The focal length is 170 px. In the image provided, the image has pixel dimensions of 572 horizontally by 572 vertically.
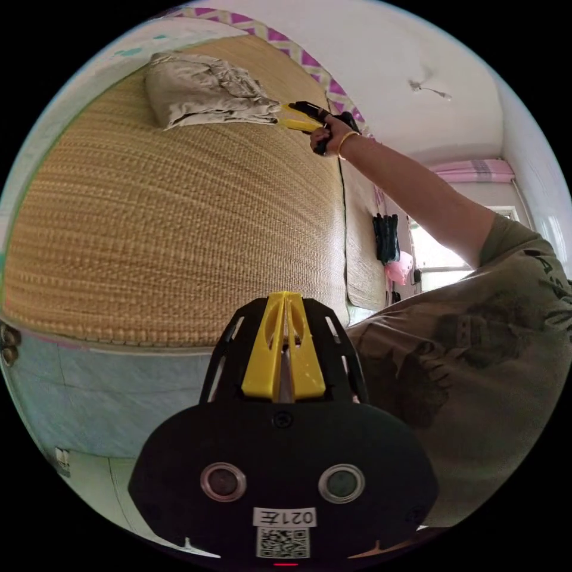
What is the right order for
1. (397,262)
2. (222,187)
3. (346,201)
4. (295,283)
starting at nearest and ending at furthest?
(222,187) < (295,283) < (346,201) < (397,262)

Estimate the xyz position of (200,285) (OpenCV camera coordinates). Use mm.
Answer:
(-135, -9, 241)

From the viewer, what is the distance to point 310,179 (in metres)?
0.475

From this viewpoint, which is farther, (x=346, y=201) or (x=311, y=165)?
(x=346, y=201)

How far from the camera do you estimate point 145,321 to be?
0.580 ft

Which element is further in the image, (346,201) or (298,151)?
(346,201)

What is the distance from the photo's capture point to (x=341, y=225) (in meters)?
0.622

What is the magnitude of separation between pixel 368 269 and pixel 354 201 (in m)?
0.388

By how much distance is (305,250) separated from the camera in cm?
43.9

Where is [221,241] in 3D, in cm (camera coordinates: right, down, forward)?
(-11.3, -8.5, 27.1)

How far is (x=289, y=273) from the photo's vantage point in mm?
391

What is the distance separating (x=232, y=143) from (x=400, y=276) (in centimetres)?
159.0

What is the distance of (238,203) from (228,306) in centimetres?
19.6

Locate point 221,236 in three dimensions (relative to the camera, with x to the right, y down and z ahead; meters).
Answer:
(-0.114, -0.094, 0.270)

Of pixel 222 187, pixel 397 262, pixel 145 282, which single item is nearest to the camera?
pixel 145 282

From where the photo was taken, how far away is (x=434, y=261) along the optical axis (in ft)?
5.080

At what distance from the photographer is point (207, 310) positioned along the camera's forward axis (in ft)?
0.811

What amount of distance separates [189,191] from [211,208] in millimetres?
50

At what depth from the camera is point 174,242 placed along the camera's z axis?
0.696ft

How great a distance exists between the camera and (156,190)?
0.182m

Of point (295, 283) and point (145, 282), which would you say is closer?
point (145, 282)

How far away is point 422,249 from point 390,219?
1.077 metres

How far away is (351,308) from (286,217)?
1.542 feet
